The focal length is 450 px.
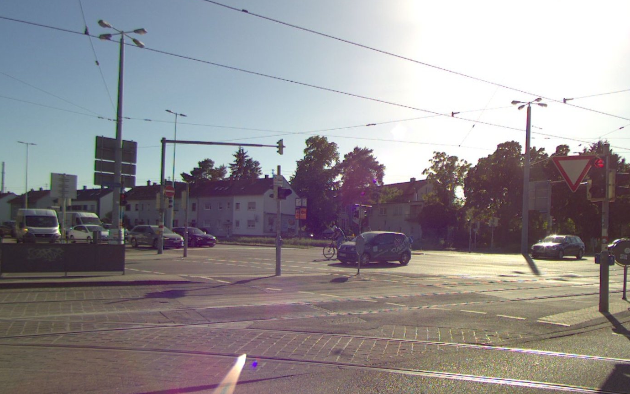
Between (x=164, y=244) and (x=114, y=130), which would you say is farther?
(x=164, y=244)

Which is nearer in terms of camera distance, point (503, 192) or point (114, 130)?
point (114, 130)

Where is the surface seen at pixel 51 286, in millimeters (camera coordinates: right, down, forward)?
(-6009, 1972, 10499)

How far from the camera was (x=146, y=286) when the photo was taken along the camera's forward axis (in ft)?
36.1

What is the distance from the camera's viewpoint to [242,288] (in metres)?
11.5

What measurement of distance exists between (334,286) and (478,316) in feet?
15.8

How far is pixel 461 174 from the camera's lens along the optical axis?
6500 centimetres

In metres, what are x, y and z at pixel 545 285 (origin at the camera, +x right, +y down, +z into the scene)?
(6.99, 2.56, 13.15)

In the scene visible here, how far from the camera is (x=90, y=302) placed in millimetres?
8536

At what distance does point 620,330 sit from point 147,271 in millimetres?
12832

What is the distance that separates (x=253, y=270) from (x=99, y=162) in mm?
15940

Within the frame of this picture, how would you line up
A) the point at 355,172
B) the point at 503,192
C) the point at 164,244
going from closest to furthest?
the point at 164,244 → the point at 503,192 → the point at 355,172

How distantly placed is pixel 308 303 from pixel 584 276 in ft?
40.0

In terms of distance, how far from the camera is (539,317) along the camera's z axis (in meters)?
7.93

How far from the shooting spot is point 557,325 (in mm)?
7154

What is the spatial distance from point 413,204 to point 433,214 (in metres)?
23.7

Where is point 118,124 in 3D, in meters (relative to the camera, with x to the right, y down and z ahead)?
(-11.34, -4.01, 26.96)

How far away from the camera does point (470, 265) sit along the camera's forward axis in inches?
791

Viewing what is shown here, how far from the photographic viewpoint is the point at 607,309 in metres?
8.87

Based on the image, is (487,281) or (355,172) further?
(355,172)

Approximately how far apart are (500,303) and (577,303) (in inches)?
71.2

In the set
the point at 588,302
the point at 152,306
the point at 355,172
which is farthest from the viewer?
the point at 355,172

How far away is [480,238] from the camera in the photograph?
6191cm
